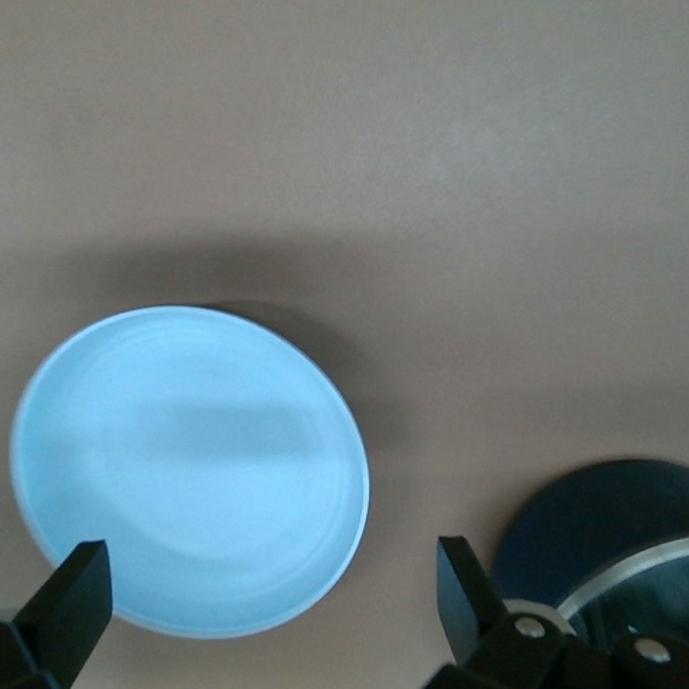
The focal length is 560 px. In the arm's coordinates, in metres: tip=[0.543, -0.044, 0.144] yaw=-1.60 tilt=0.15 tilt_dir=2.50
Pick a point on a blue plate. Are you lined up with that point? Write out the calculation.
Blue plate: pixel (194, 468)
Where the gripper would land: (310, 393)
Offset right in the picture ≈ -0.071 m
Offset up in the picture ≈ -0.050 m
Picture right, in the arm's axes = (cos(yaw), sin(yaw)) = (cos(-1.60), sin(-1.60)) = (-0.029, -1.000)
Picture up, in the arm's axes = (-sin(yaw), cos(yaw)) = (1.000, -0.029)
Move = offset right × picture right + offset up × picture up = -0.071 × (-0.029, -1.000) + (-0.050) × (1.000, -0.029) = (-0.048, 0.072) m
Goal = tip + move = (0.543, -0.044) + (-0.048, 0.072) = (0.495, 0.028) m
Length of the move = √((-0.048)² + 0.072²) = 0.087 m
Lined up (within 0.02 m)? 0.087 ≥ 0.02, so no
